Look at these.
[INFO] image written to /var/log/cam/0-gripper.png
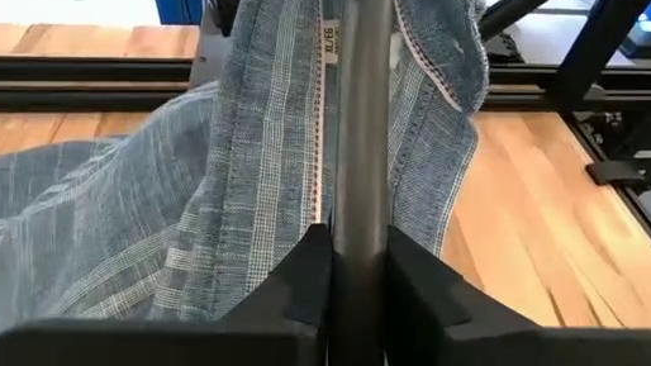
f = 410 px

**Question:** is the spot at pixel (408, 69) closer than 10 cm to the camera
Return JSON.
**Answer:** {"result": false}

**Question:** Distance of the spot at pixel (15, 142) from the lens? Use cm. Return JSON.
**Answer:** {"result_cm": 39.1}

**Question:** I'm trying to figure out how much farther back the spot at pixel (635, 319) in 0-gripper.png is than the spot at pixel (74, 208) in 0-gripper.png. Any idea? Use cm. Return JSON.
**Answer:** {"result_cm": 10.8}

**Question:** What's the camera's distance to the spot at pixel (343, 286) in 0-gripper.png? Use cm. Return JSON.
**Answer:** {"result_cm": 8.5}

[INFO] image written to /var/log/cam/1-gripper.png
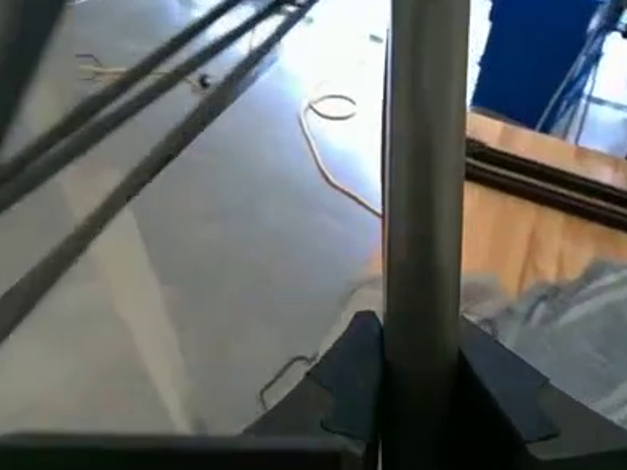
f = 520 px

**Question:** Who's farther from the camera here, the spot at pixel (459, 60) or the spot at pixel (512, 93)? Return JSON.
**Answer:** {"result": "spot at pixel (512, 93)"}

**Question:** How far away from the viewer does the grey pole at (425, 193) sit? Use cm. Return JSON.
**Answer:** {"result_cm": 8.3}

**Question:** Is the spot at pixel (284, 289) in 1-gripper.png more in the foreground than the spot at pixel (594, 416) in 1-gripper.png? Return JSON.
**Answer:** {"result": false}

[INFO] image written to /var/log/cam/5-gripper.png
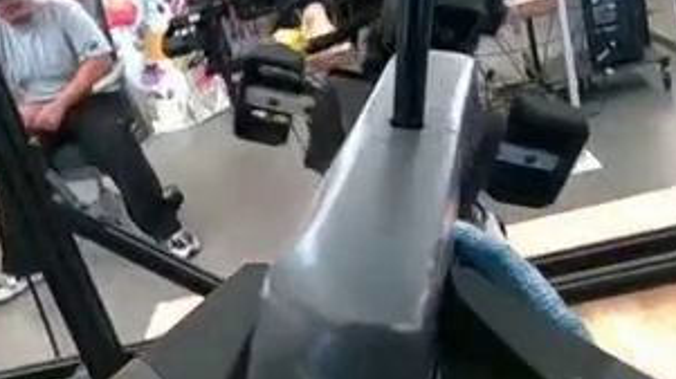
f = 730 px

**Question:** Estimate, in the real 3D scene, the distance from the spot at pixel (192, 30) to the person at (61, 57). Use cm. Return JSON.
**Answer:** {"result_cm": 99.7}

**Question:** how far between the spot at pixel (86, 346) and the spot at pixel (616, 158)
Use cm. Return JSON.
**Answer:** {"result_cm": 267.5}

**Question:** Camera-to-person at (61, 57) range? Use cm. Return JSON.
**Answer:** {"result_cm": 299.1}

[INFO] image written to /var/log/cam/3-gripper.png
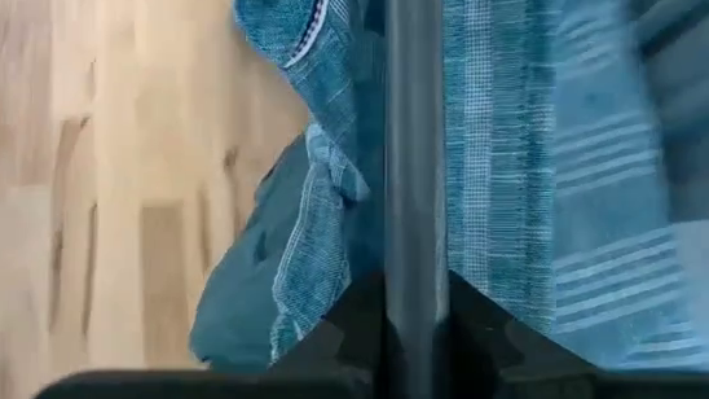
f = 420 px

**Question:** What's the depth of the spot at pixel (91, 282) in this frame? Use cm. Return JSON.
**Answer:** {"result_cm": 42.4}

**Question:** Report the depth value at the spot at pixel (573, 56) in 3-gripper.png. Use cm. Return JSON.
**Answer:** {"result_cm": 48.9}

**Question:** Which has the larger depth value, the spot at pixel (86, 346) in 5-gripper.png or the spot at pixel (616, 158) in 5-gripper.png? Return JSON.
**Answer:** {"result": "spot at pixel (616, 158) in 5-gripper.png"}

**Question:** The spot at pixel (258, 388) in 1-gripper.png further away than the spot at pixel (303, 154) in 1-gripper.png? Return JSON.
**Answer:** {"result": false}

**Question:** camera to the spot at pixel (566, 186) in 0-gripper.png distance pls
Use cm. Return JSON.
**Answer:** {"result_cm": 43.0}

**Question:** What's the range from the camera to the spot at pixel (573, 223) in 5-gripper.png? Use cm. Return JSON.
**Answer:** {"result_cm": 88.6}

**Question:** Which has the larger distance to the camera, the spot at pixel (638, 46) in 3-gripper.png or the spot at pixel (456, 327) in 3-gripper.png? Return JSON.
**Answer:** {"result": "spot at pixel (638, 46) in 3-gripper.png"}

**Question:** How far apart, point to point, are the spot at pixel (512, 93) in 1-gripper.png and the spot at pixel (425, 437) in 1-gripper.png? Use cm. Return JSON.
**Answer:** {"result_cm": 235.3}

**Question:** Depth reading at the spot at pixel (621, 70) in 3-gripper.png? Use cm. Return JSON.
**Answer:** {"result_cm": 48.6}

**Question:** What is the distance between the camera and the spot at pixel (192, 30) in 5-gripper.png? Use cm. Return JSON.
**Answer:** {"result_cm": 228.6}

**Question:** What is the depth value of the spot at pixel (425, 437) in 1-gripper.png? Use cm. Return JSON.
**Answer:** {"result_cm": 8.4}

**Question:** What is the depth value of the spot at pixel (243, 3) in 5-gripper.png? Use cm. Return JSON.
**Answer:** {"result_cm": 257.7}

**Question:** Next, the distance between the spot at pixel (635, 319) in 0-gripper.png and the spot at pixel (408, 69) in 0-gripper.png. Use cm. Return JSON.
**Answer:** {"result_cm": 34.2}

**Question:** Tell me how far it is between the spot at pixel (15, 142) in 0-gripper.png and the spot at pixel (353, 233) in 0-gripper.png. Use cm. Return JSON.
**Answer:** {"result_cm": 43.8}

